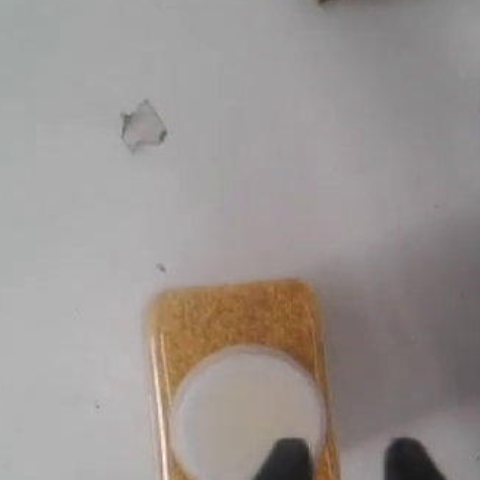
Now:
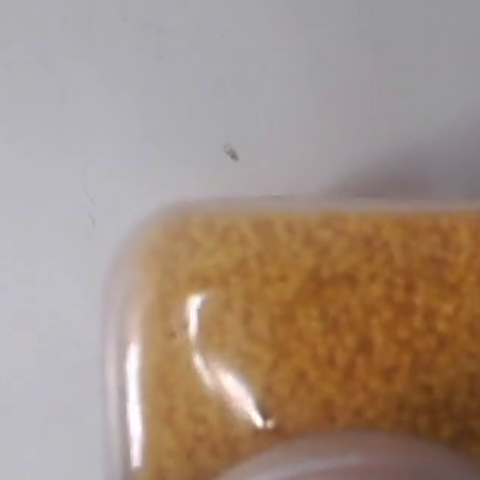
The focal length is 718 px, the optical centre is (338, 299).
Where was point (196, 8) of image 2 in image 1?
[137, 174]
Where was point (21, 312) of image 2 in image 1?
[26, 360]
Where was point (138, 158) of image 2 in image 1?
[101, 262]
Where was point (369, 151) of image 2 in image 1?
[248, 251]
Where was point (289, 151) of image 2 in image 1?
[197, 254]
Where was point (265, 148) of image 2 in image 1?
[182, 253]
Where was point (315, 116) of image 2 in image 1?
[213, 232]
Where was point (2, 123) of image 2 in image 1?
[19, 246]
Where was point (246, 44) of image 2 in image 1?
[168, 192]
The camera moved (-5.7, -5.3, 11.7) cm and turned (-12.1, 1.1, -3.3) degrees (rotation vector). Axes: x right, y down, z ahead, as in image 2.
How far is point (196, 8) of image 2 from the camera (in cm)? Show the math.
In image 1: (137, 174)
Lens distortion: small
Without the rotation = (137, 174) rotated by (12.1, -1.1, 3.3) degrees = (121, -5)
Shift in x = 121 - 196 = -75 px
Pixels from centre = 121 - 338 = -217 px
Depth = (focal length * move right - pixels from centre * move ahead) / shift = (718 * (-5.7) - (-217) * 11.7) / (-75) = (-4092.6 - (-2538.9)) / (-75) = -1553.7 / (-75) = 20.7 cm
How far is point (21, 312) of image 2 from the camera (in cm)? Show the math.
In image 1: (26, 360)
Lens distortion: small
Without the rotation = (26, 360) rotated by (12.1, -1.1, 3.3) degrees = (9, 189)
Shift in y = 189 - 312 = -123 px
Pixels from centre = 189 - 299 = -110 px
Depth = (focal length * move down - pixels from centre * move ahead) / shift = (718 * (-5.3) - (-110) * 11.7) / (-123) = (-3805.4 - (-1287)) / (-123) = -2518.4 / (-123) = 20.5 cm
